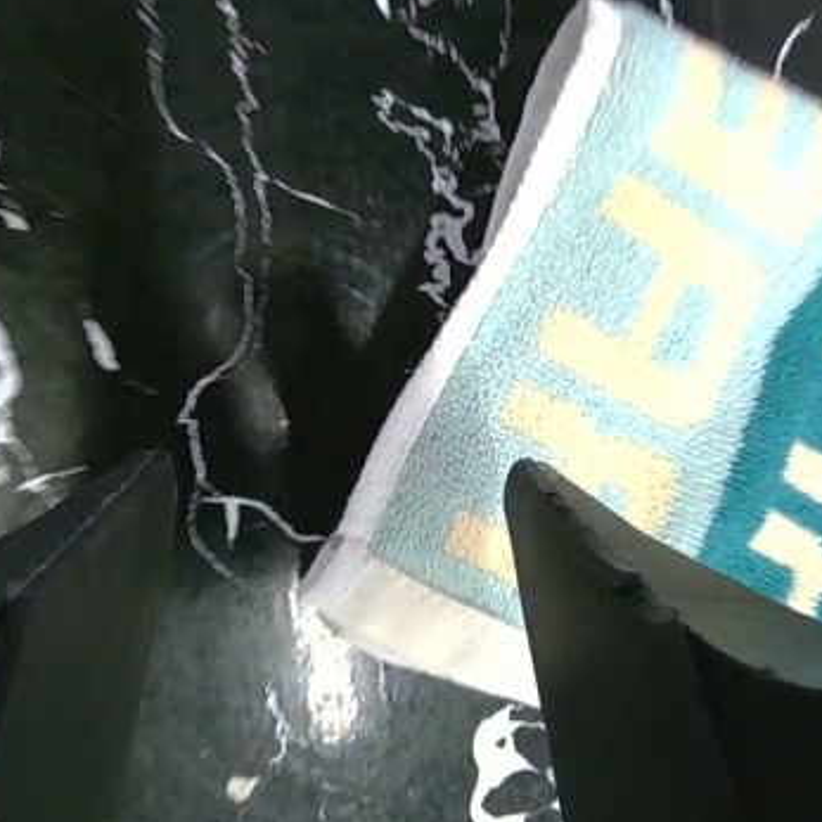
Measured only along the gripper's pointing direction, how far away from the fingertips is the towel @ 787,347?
Approximately 3.9 cm.
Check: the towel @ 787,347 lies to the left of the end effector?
no
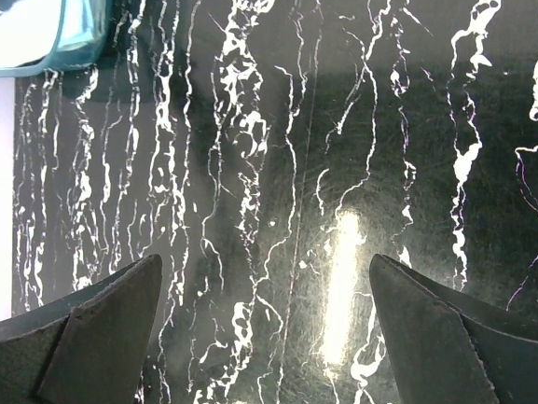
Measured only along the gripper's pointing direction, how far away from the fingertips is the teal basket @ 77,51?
Approximately 36.7 cm.
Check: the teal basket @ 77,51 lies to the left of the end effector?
yes
